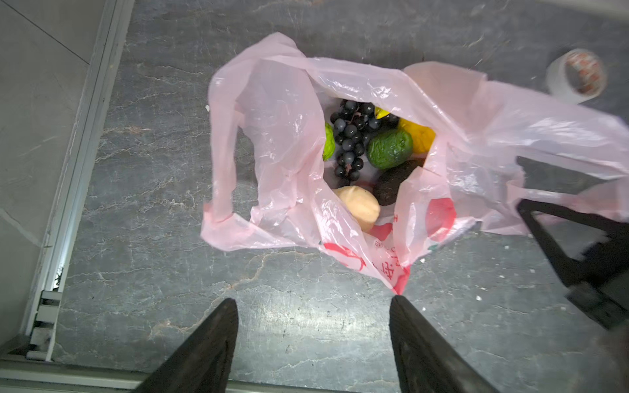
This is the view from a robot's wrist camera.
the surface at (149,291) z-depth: 330 mm
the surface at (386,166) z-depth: 337 mm
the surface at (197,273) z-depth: 338 mm
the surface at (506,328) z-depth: 380 mm
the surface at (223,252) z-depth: 343 mm
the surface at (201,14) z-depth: 361 mm
